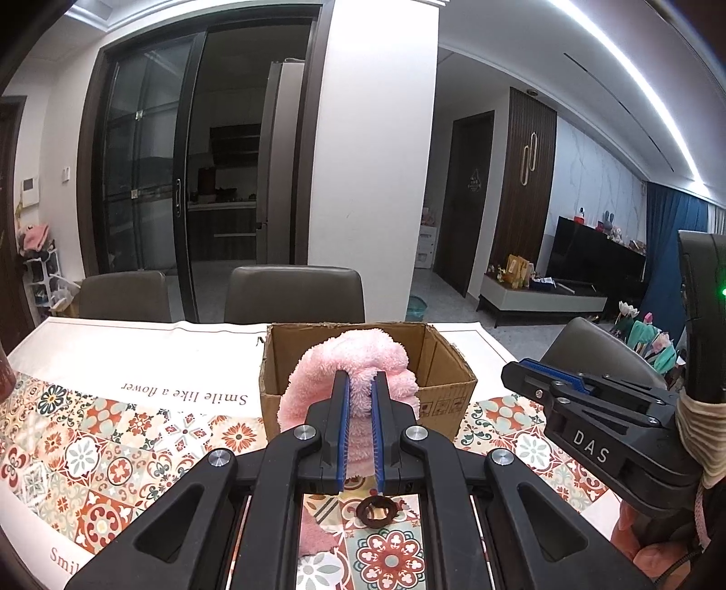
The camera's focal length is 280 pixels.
Is the point at column 337, row 391 more in the foreground than the point at column 529, row 257? Answer: Yep.
Is the point at column 517, row 267 more in the foreground than the point at column 206, row 418? Answer: Nope.
Is the point at column 305, row 284 more in the foreground than the point at column 198, row 178? Answer: Yep.
From this vantage point, how far off is the point at column 580, row 321 (millimetres)? Number only. Answer: 560
How far would I have to move to get from the point at column 305, row 284 to the point at column 198, row 178 in a straight line (millimetres)? Number only. Answer: 3469
